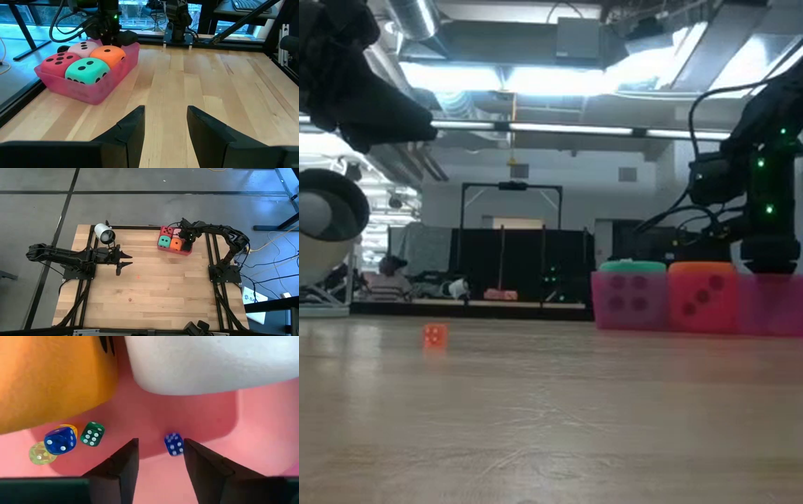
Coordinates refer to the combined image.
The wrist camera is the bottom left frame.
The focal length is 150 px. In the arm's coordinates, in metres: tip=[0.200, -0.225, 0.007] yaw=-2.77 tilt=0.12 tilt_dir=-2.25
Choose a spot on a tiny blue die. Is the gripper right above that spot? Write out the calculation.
Tiny blue die: pixel (173, 444)
Spot straight below the gripper: (158, 434)
Gap right in the picture ≈ 0.011 m
Gap up in the picture ≈ -0.005 m
Picture right, in the arm's axes = (cos(yaw), sin(yaw)) = (cos(-2.77), sin(-2.77)) = (-0.932, -0.363)
Picture up, in the arm's axes = (-sin(yaw), cos(yaw)) = (0.363, -0.932)
Move = gap right * picture right + gap up * picture up = 0.011 * (-0.932, -0.363) + (-0.005) * (0.363, -0.932) = (-0.012, 0.001) m
Target = tip + move = (0.200, -0.225) + (-0.012, 0.001) = (0.188, -0.224) m
Length of the move = sqrt((-0.012)^2 + 0.001^2) = 0.012 m
Lined up (within 0.02 m)? 0.012 < 0.02, so yes
